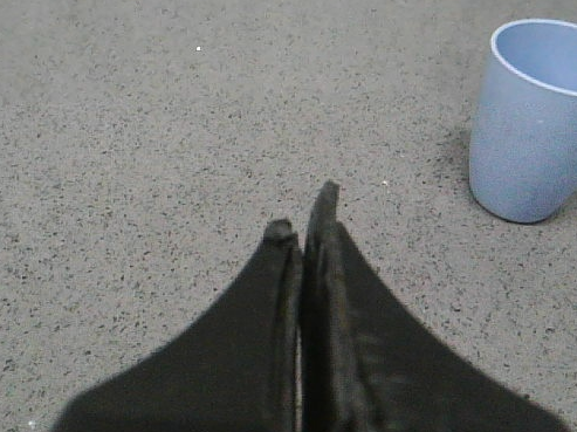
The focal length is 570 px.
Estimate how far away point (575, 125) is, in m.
0.289
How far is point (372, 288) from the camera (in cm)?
9.1
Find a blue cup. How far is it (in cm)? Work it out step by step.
Position in the image: (526, 146)
Endpoints: (535, 222), (576, 24)
Apparent size = √((576 − 535)² + (222 − 24)²) = 202 px
Physical size ≈ 11.9 cm
Distance = focal length × physical size ÷ apparent size = 570 × 11.9 ÷ 202 = 33.6 cm
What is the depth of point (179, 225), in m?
0.339
